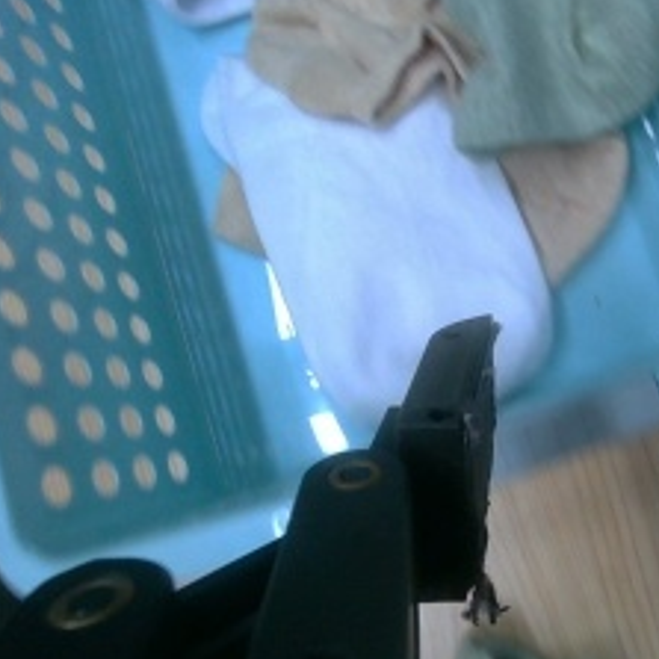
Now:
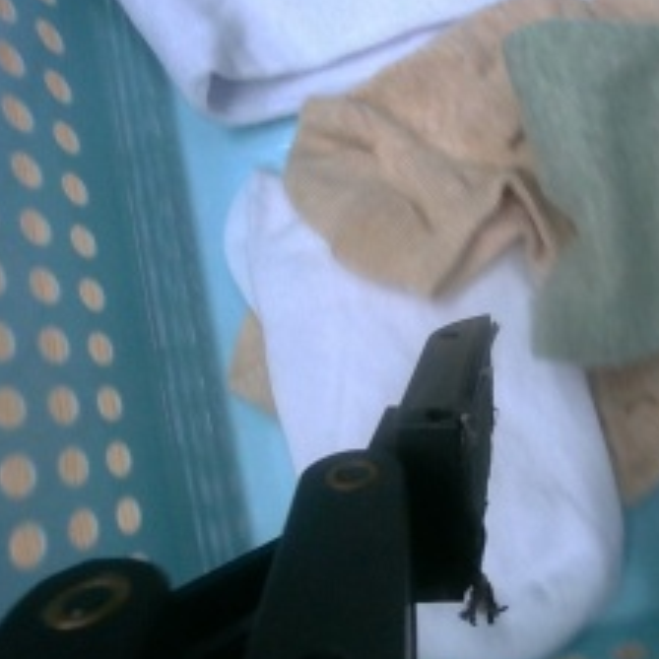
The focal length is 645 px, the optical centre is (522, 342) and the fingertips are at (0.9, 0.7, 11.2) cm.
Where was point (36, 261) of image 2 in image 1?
[56, 152]
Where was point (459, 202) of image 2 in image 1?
[388, 47]
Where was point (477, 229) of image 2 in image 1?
[404, 65]
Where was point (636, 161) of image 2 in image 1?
out of view
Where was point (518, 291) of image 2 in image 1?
[444, 118]
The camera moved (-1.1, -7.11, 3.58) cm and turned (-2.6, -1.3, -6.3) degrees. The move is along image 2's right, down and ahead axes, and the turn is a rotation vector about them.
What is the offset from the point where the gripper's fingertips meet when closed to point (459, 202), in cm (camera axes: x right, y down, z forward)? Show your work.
Match in image 1: (388, 47)
Lens distortion: small
With the camera's turn undone = (388, 47) rotated by (2.6, 1.3, 6.3) degrees = (436, 0)
Parallax in y = 0 − 202 = -202 px
Pixels from centre = 0 − 342 = -342 px
Depth = (focal length × move down − pixels from centre × move ahead) ÷ parallax = (645 × (-7.11) − (-342) × 3.58) ÷ (-202) = (-4585.95 − (-1224.36)) ÷ (-202) = -3361.59 ÷ (-202) = 16.6 cm
Right of the camera = (x − centre x) × depth ÷ focal length = (459 − 522) × 16.6 ÷ 645 = -1.6 cm
Down from the camera = (y − centre y) × depth ÷ focal length = (202 − 342) × 16.6 ÷ 645 = -3.6 cm
From the fingertips = (right, down, depth) − fingertips = (-1.6, -3.6, 16.6) − (0.9, 0.7, 11.2) = (-2.5, -4.3, 5.4) cm
If I closed now, would that point be between the fingertips? no
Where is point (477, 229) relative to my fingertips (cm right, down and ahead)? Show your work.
Match in image 1: (404, 65)
Lens distortion: small
With the camera's turn undone = (404, 65) rotated by (2.6, 1.3, 6.3) degrees = (450, 20)
Parallax in y = 20 − 229 = -209 px
Pixels from centre = 20 − 342 = -322 px
Depth = (focal length × move down − pixels from centre × move ahead) ÷ parallax = (645 × (-7.11) − (-322) × 3.58) ÷ (-209) = (-4585.95 − (-1152.76)) ÷ (-209) = -3433.19 ÷ (-209) = 16.4 cm
Right of the camera = (x − centre x) × depth ÷ focal length = (477 − 522) × 16.4 ÷ 645 = -1.1 cm
Down from the camera = (y − centre y) × depth ÷ focal length = (229 − 342) × 16.4 ÷ 645 = -2.9 cm
From the fingertips = (right, down, depth) − fingertips = (-1.1, -2.9, 16.4) − (0.9, 0.7, 11.2) = (-2.0, -3.6, 5.2) cm
If I closed now, would that point be between the fingertips? no
